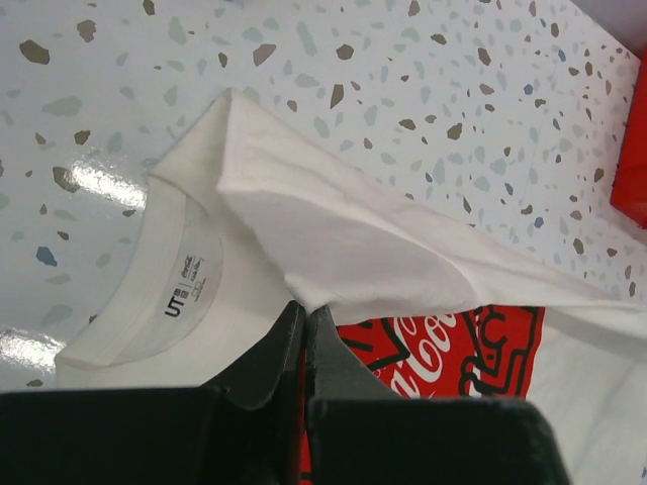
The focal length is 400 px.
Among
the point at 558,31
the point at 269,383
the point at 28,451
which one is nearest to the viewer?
the point at 28,451

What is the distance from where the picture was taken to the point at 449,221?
0.37 meters

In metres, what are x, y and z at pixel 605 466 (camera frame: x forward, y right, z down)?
(0.464, 0.327, 0.263)

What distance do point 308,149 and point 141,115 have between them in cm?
13.0

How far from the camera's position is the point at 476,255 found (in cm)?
37.0

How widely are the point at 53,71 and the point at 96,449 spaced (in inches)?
13.23

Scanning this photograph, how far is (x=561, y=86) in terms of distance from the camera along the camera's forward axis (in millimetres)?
481

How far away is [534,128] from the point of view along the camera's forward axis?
0.46m

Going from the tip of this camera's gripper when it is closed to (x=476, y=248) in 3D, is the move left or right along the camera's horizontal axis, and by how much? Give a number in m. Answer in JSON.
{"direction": "right", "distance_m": 0.147}

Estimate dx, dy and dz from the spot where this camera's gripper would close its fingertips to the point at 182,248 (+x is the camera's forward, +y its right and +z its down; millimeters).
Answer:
(155, -106, -23)

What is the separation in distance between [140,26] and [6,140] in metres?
0.13

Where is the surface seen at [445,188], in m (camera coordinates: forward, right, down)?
(0.402, 0.118, -0.059)

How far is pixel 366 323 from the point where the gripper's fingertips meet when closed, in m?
0.22

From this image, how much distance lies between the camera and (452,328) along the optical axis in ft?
1.28

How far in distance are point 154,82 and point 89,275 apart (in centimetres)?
15.4

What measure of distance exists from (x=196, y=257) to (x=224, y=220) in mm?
36

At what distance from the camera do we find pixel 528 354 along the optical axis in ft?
1.41

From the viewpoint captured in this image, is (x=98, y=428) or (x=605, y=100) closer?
(x=98, y=428)

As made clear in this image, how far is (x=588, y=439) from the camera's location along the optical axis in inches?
17.99

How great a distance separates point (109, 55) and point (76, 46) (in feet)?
0.07

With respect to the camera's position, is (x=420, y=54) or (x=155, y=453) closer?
(x=155, y=453)

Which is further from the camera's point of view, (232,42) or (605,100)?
(605,100)

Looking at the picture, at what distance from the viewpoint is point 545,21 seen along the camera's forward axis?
1.565ft

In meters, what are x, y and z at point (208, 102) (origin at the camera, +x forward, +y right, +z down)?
(0.318, -0.098, -0.116)

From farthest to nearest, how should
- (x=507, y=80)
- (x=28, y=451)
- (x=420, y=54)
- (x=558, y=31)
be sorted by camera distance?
(x=558, y=31)
(x=507, y=80)
(x=420, y=54)
(x=28, y=451)

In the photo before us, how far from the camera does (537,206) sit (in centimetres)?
45.1

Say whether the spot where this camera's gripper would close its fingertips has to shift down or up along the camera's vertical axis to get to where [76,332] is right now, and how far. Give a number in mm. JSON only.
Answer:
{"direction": "down", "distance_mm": 37}
